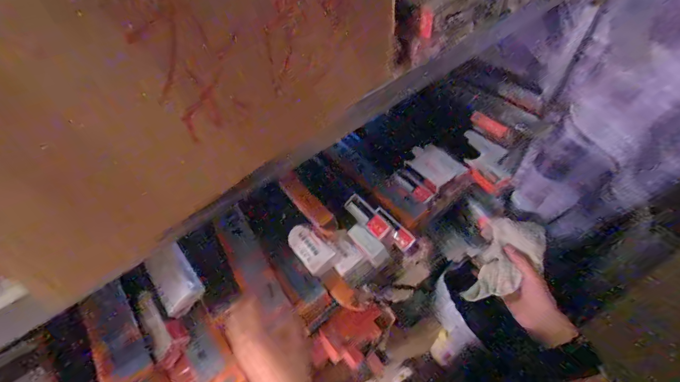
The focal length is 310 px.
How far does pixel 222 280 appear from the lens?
41.7 centimetres

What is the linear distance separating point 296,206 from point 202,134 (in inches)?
6.64

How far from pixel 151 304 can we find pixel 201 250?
84mm

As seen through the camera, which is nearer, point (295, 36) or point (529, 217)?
point (295, 36)

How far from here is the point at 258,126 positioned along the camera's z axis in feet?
1.577

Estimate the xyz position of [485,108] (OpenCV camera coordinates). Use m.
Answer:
(0.292, -0.166, 0.627)

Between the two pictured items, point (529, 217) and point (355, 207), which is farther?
point (529, 217)

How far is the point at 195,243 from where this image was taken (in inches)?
16.75

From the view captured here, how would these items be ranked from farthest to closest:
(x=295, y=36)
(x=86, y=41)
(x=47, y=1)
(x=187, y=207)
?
(x=295, y=36), (x=187, y=207), (x=86, y=41), (x=47, y=1)

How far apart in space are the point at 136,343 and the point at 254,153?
0.282 m

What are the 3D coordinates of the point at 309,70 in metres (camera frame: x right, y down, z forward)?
(-0.050, -0.193, 0.503)

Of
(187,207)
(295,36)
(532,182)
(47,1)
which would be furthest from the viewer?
(532,182)

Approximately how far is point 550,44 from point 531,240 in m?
0.383

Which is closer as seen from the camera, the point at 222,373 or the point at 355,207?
the point at 222,373

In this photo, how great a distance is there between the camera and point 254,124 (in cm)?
47.6

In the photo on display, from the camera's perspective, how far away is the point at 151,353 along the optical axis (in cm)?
36.7

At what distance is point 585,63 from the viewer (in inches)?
21.40

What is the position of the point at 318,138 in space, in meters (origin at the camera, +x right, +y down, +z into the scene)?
(-0.036, -0.088, 0.526)

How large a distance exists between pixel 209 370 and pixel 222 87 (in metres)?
0.375

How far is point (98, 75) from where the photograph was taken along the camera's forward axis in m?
0.371

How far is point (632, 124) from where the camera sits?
1.829 feet

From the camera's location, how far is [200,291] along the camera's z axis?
40.5cm

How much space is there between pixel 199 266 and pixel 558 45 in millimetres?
698
